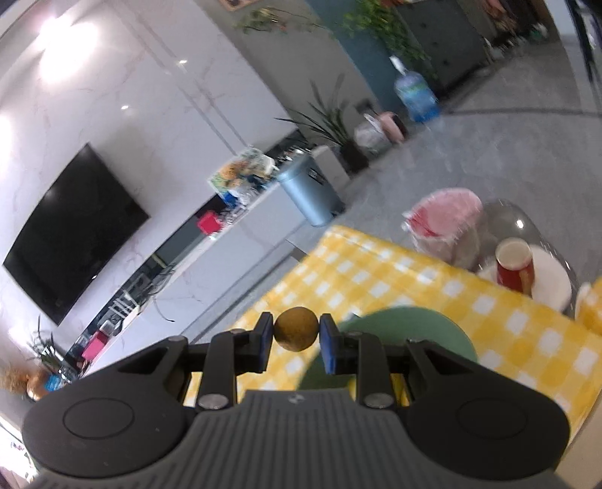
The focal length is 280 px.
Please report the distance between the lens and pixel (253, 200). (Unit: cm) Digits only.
180.8
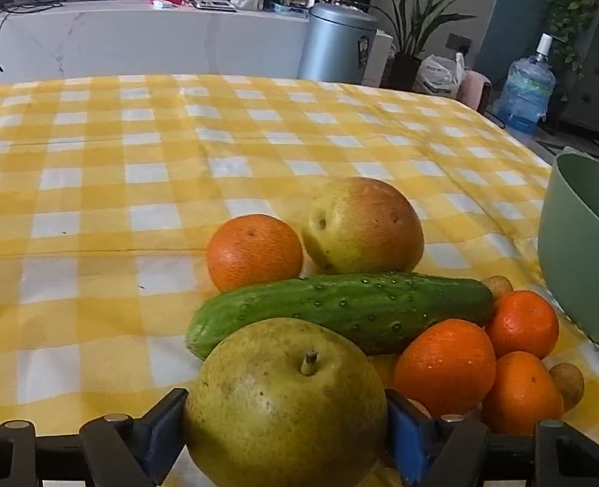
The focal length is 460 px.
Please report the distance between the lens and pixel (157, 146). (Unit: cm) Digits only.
34.9
